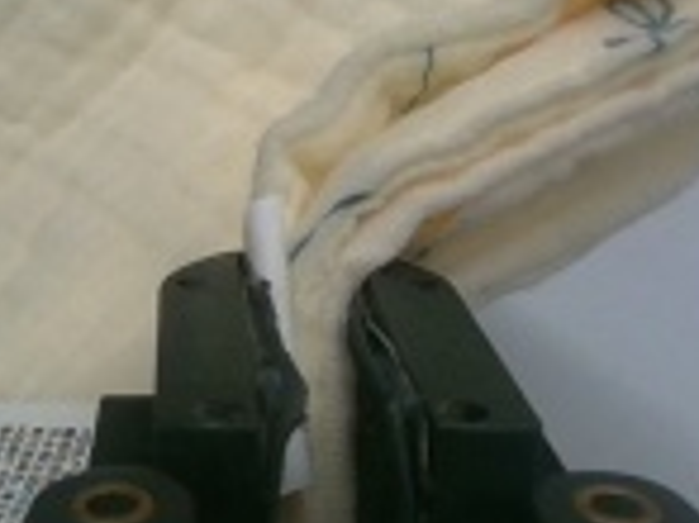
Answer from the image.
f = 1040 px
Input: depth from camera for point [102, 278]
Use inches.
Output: About 5.5 inches
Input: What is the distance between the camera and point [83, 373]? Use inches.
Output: About 5.2 inches
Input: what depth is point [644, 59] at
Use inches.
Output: About 4.5 inches
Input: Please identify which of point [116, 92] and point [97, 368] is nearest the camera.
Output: Point [97, 368]
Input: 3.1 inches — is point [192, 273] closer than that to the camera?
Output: No
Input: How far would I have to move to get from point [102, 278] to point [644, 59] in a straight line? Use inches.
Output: About 2.9 inches
